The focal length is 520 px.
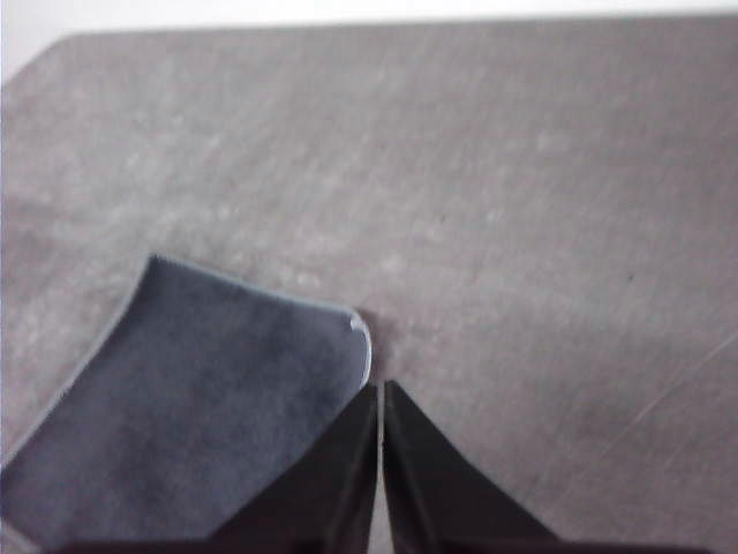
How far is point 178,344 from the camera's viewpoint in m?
0.41

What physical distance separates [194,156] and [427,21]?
1.003ft

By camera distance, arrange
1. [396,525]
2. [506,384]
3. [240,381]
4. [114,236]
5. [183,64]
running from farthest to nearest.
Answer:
[183,64] > [114,236] > [240,381] > [506,384] > [396,525]

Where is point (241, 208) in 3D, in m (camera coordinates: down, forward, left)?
(-0.064, 0.495, 0.130)

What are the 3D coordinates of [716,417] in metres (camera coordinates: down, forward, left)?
(0.077, 0.286, -0.184)

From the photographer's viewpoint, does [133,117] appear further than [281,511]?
Yes

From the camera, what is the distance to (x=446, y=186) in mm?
441

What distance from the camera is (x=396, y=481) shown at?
0.10 metres

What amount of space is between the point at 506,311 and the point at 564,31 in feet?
1.08

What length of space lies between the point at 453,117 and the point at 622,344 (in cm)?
26.7

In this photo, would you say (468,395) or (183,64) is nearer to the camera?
(468,395)

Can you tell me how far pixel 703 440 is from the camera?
0.922 feet

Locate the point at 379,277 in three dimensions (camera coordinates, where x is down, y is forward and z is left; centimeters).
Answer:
(0.2, 40.3, -0.1)

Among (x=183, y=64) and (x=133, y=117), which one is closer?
(x=133, y=117)

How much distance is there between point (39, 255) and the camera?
1.754 feet

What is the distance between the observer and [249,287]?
430 millimetres

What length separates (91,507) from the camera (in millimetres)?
348

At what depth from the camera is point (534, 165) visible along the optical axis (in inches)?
16.87

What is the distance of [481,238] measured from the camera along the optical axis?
0.40 meters

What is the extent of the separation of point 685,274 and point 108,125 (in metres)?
0.65

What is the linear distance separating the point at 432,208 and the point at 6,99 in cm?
74.3

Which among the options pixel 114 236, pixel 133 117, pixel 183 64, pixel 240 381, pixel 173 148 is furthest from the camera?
pixel 183 64

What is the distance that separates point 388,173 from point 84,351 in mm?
300
